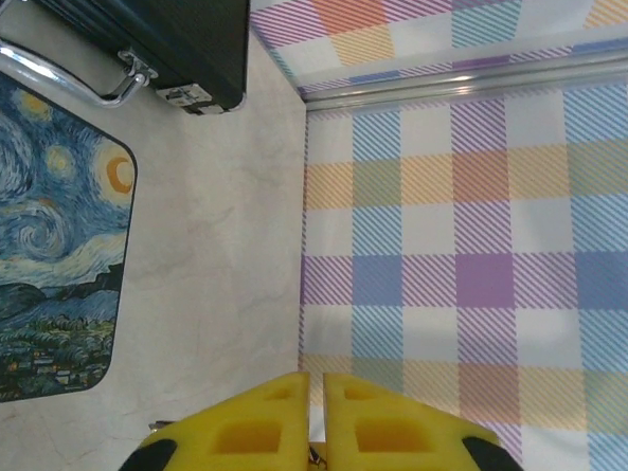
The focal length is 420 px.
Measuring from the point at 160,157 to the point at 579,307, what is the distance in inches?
24.56

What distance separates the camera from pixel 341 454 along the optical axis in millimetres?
59

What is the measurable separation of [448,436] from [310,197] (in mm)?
735

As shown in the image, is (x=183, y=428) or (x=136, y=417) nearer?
(x=183, y=428)

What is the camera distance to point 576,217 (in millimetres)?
645

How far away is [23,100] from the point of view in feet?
0.564

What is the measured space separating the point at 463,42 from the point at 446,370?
0.515 metres

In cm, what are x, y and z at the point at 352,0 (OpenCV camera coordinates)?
(5.0, -31.0, 54.5)

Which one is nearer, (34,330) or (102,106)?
(34,330)

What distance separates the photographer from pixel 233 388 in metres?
0.479

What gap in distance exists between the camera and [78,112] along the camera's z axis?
11.26 inches

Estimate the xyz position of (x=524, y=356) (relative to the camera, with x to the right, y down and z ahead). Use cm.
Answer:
(32.6, 18.7, 63.9)

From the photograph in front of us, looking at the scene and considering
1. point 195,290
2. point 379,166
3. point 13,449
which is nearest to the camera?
point 13,449

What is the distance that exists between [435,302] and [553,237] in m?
0.209

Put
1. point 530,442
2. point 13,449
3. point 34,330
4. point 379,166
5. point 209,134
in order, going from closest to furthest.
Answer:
point 34,330 → point 13,449 → point 209,134 → point 530,442 → point 379,166

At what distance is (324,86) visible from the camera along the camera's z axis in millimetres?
762

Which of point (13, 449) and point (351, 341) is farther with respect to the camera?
point (351, 341)

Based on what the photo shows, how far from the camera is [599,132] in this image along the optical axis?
0.652 m

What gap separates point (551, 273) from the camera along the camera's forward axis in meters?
0.644

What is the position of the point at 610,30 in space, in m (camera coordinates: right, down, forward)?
(0.426, -0.295, 0.595)

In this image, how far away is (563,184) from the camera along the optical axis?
2.156 feet

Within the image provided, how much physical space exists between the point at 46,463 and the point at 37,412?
0.111 ft

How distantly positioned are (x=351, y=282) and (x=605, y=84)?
1.709 ft
